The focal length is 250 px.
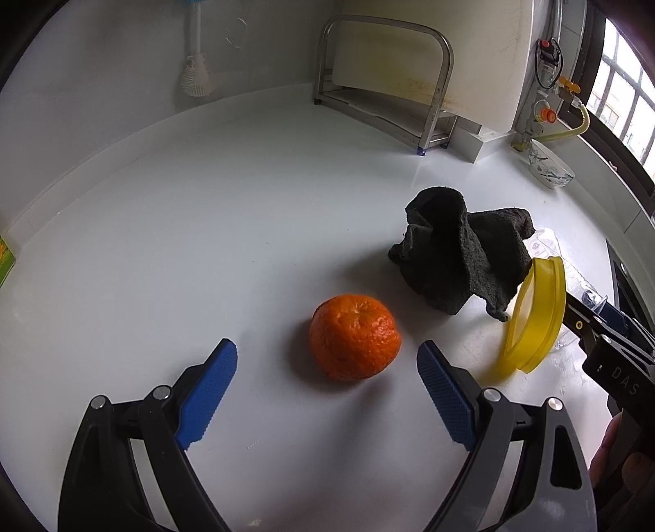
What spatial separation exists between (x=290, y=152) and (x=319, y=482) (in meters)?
0.28

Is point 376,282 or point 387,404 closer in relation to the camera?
point 387,404

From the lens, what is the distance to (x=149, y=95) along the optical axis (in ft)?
0.62

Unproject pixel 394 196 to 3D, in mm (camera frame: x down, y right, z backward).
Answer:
(-71, 61, -216)

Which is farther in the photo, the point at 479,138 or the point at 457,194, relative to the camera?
the point at 479,138

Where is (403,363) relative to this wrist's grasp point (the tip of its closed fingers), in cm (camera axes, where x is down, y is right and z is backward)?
(1.5, 4.3, 0.0)

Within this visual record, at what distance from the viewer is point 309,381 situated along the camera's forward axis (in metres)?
0.12

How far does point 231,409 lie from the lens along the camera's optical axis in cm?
10.7

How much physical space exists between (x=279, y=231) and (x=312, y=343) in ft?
0.30

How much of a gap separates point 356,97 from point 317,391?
15.17 inches

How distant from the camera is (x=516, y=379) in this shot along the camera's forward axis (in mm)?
126

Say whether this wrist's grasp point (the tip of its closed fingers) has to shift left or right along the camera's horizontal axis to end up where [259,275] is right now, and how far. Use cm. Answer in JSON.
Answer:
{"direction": "left", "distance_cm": 4.3}

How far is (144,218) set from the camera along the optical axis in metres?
0.17

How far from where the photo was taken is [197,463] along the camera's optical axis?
8.7 centimetres

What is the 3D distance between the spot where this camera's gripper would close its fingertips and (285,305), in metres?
0.03

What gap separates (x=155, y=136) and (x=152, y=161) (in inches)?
1.57

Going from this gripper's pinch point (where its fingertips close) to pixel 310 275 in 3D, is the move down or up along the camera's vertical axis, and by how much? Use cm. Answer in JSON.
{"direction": "up", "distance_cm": 3.4}

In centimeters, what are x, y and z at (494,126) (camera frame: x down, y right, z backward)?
(-16.0, 18.1, -19.2)

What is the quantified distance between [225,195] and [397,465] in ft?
0.75

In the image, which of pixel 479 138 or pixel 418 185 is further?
pixel 479 138

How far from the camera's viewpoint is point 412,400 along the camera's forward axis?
4.67 inches

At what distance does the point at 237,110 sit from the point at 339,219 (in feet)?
0.84

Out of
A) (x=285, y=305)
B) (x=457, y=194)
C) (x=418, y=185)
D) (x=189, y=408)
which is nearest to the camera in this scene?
(x=189, y=408)

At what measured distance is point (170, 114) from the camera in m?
0.23

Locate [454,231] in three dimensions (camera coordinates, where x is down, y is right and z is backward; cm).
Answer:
(-2.3, 6.7, -12.0)

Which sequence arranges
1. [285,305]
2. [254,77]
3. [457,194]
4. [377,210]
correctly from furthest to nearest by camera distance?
[254,77] > [377,210] > [285,305] > [457,194]

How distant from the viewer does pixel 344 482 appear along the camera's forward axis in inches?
3.60
